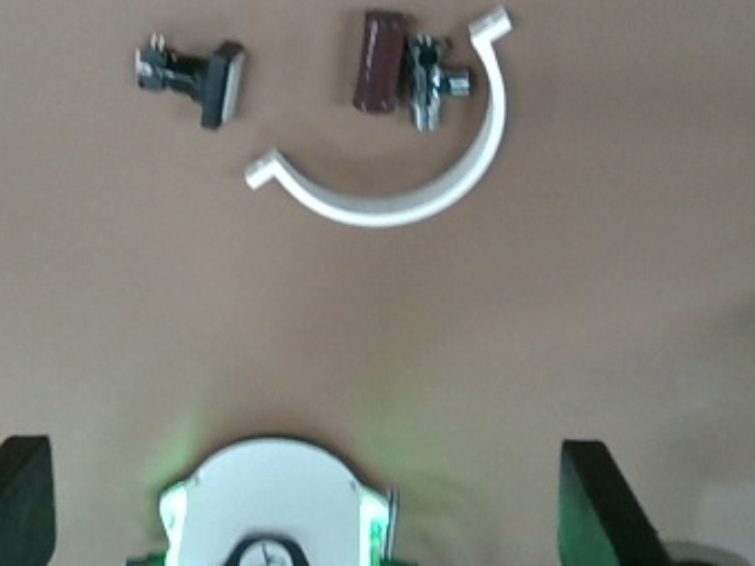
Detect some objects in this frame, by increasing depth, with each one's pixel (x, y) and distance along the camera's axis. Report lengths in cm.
- dark brown block: [385, 32], 52.2 cm
- white curved plastic handle: [363, 211], 58.3 cm

